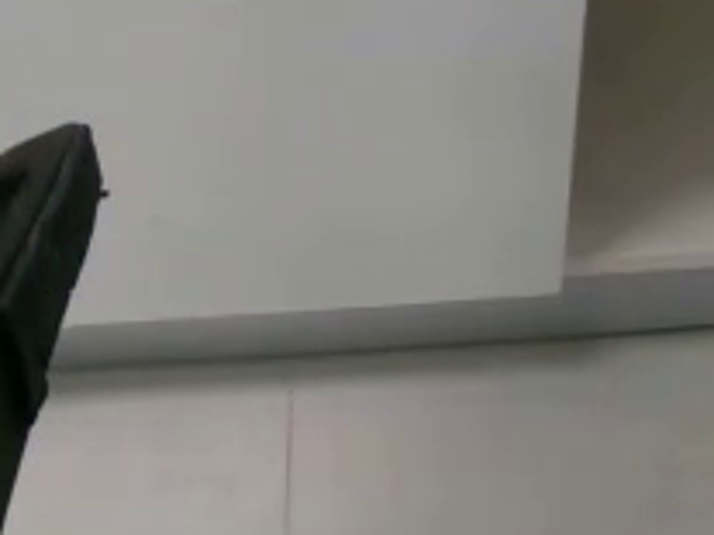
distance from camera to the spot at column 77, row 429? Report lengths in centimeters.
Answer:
Maybe 89.1 cm.
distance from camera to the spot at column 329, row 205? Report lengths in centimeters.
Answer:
Maybe 74.9 cm.
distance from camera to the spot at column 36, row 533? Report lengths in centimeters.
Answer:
Maybe 83.3 cm.
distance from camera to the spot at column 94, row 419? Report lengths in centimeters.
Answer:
Maybe 89.7 cm.
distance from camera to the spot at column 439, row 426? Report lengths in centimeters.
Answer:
Maybe 86.7 cm.
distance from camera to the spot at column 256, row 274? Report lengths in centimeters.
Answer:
Maybe 79.3 cm.
